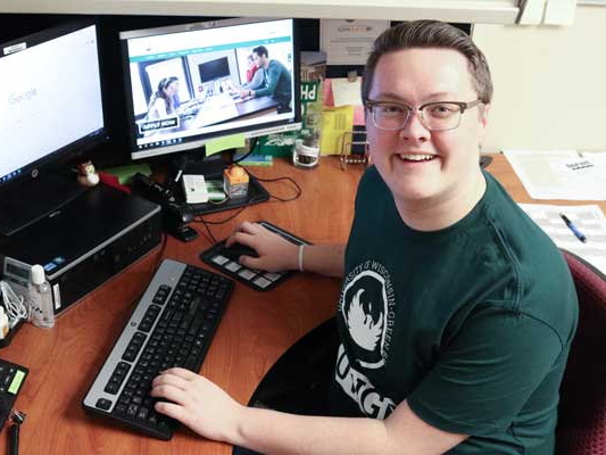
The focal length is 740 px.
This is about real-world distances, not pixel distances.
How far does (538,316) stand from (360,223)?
41 centimetres

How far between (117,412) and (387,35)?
73 centimetres

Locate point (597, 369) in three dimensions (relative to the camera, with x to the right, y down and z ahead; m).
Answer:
(0.49, 0.23, 1.24)

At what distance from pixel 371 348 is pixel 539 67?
3.65 ft

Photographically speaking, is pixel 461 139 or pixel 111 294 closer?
pixel 461 139

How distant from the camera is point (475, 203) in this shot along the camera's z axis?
1165 mm

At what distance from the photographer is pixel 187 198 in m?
1.77

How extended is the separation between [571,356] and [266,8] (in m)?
0.88

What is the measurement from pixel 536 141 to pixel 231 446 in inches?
54.3

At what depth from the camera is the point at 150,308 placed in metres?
1.39

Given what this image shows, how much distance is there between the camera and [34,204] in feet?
5.10

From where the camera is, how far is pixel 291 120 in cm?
188

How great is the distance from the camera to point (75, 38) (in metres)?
1.49

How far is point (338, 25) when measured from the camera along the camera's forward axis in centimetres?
190

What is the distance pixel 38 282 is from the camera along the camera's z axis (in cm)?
132

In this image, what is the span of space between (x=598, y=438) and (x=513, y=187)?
0.88 meters

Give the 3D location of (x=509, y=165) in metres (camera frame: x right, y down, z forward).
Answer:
(0.57, -0.17, 2.07)

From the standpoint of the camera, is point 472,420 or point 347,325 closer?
point 472,420

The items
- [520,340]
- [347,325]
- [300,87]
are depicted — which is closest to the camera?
[520,340]

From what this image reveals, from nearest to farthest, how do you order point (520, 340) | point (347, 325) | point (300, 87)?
point (520, 340)
point (347, 325)
point (300, 87)

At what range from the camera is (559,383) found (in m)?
1.24

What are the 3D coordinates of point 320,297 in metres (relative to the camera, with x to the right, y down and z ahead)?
(0.03, 0.14, 1.53)

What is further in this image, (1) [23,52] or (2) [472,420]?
(1) [23,52]
